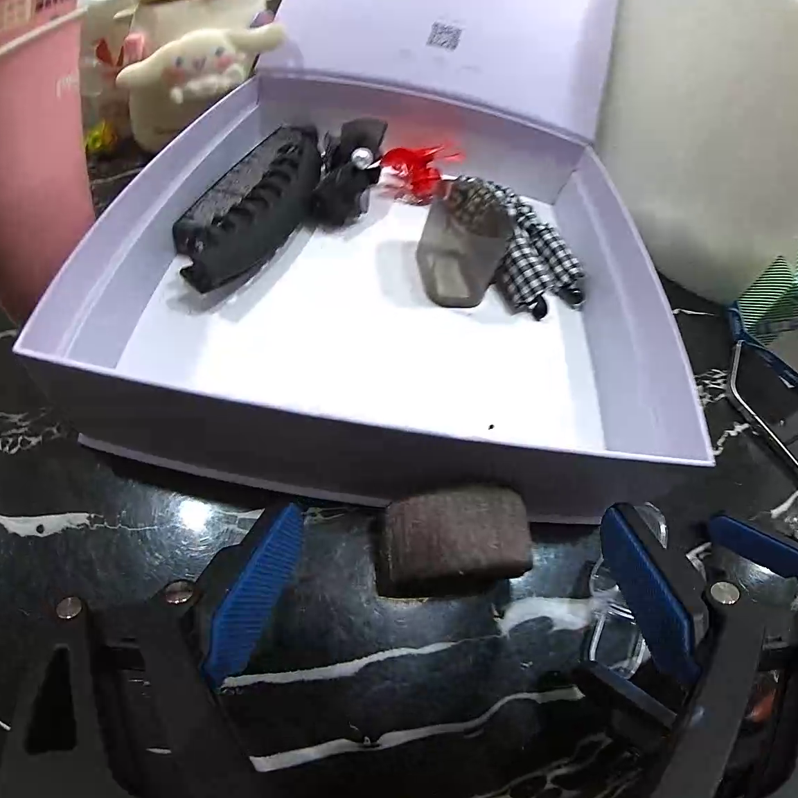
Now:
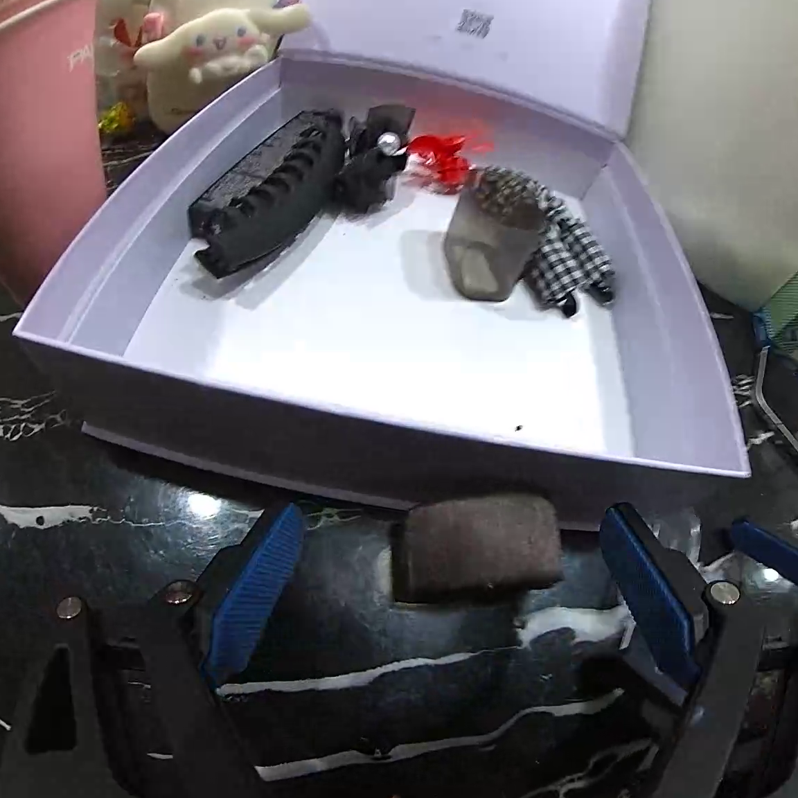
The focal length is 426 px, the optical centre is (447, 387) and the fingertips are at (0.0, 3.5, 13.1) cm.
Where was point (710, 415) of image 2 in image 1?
[677, 408]
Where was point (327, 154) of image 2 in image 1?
[304, 170]
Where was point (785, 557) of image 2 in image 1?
[765, 548]
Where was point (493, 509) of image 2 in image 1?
[465, 503]
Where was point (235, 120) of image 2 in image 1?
[215, 139]
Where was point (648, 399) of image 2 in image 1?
[619, 395]
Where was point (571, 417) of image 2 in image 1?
[543, 414]
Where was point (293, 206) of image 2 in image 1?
[272, 221]
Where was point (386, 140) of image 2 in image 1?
[359, 155]
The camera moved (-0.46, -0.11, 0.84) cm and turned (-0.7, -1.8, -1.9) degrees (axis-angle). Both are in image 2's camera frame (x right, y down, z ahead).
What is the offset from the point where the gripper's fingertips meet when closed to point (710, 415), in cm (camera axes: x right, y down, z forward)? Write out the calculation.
In image 1: (677, 408)
Lens distortion: too large to triangulate
Depth ≈ 13.0 cm
Right of the camera ≈ 9.3 cm
Down from the camera ≈ 1.0 cm
Offset = (right, down, depth) - fingertips = (9.3, 1.0, 13.0) - (0.0, 3.5, 13.1) = (9.3, -2.5, -0.1) cm
If I closed now, would that point be between the fingertips? no
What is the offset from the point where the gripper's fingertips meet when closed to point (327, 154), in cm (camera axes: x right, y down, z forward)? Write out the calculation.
In image 1: (304, 170)
Lens distortion: too large to triangulate
Depth ≈ 18.3 cm
Right of the camera ≈ -5.9 cm
Down from the camera ≈ -11.6 cm
Offset = (right, down, depth) - fingertips = (-5.9, -11.6, 18.3) - (0.0, 3.5, 13.1) = (-5.9, -15.1, 5.2) cm
If I closed now, would that point be between the fingertips? no
